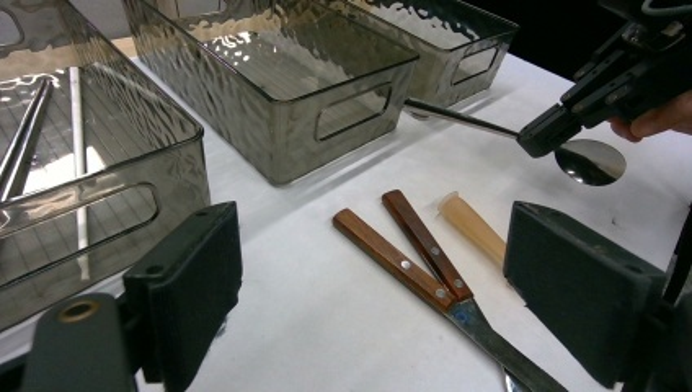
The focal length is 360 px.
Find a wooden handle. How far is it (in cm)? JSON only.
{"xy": [350, 224], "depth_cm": 24.9}
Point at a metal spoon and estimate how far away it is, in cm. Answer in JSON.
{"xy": [591, 162], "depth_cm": 28.5}
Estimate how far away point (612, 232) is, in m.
0.295
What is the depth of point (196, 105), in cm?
31.8
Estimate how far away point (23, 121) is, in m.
0.283
